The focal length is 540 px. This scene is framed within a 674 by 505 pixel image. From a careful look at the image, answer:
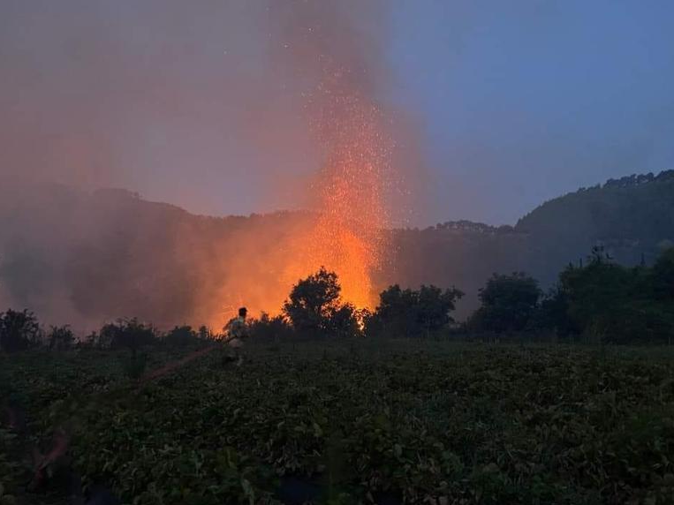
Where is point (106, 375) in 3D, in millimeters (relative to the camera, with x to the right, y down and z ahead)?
(-9649, 5165, 22721)

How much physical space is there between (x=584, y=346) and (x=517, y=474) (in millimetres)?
28290

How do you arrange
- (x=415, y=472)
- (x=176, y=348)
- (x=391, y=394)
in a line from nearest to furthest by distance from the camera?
(x=415, y=472) → (x=391, y=394) → (x=176, y=348)

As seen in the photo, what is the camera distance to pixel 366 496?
24.3 ft

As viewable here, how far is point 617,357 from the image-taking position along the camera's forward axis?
21816mm

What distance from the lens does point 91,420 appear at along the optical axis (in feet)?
38.4

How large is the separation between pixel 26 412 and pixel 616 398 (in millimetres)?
15875

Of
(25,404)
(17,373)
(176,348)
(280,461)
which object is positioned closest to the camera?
(280,461)

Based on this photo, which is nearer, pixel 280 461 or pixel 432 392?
pixel 280 461

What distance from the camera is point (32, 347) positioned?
2021 inches

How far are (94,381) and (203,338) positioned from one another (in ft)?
126

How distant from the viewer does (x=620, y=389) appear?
1260cm

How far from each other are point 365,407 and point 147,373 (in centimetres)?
1326

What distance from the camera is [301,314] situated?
6686 centimetres

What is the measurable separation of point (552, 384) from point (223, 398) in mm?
8227

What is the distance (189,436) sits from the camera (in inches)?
417

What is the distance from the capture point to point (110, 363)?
32.6 metres

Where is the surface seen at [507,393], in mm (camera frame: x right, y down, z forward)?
(4216, 3488, 13429)

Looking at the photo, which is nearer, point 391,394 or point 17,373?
point 391,394

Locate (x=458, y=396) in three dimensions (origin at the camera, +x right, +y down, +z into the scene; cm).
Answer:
(302, 358, 1345)

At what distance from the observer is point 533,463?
25.3ft

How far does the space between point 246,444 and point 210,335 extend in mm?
53405
